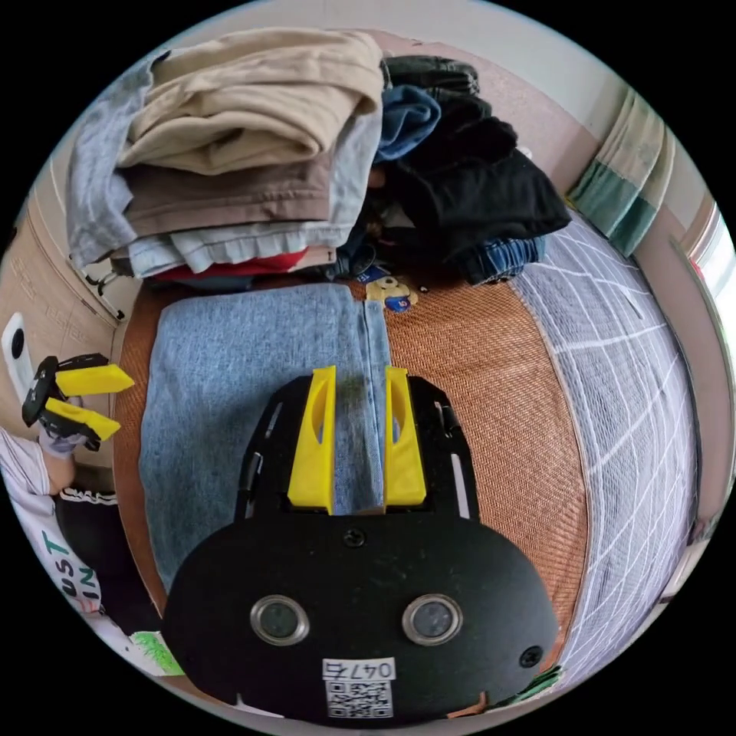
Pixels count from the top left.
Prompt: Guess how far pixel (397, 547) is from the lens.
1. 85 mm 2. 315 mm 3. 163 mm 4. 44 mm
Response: 4

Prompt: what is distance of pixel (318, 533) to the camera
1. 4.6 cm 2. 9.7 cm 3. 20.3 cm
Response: 1

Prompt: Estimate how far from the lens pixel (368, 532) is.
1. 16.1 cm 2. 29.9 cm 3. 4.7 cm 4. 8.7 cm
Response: 3

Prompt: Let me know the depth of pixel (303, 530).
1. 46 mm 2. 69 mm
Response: 1

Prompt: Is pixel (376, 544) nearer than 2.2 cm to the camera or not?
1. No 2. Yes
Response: 1

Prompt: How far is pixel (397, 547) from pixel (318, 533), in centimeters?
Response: 2.0 cm

